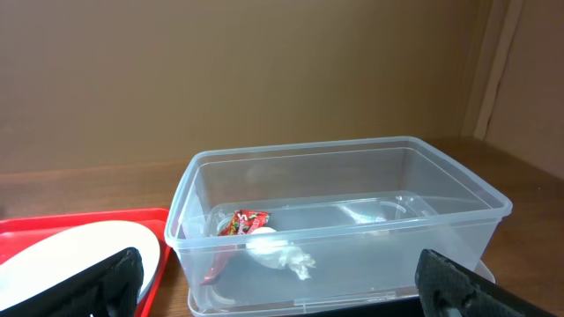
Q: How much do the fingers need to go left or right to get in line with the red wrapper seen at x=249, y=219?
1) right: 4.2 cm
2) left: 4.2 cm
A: 2)
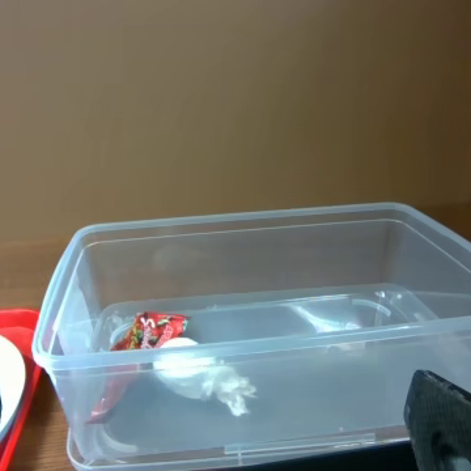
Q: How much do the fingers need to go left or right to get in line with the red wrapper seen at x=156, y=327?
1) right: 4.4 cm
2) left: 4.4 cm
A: 2)
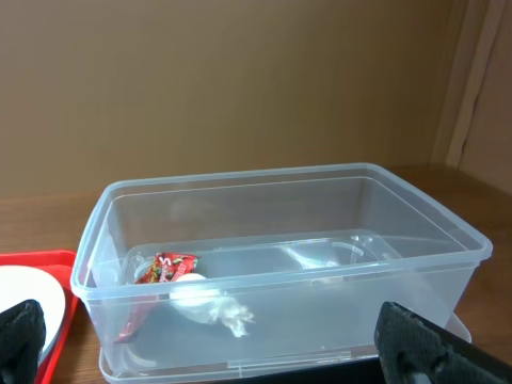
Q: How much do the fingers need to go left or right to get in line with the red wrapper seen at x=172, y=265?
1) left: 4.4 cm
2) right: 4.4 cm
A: 1)
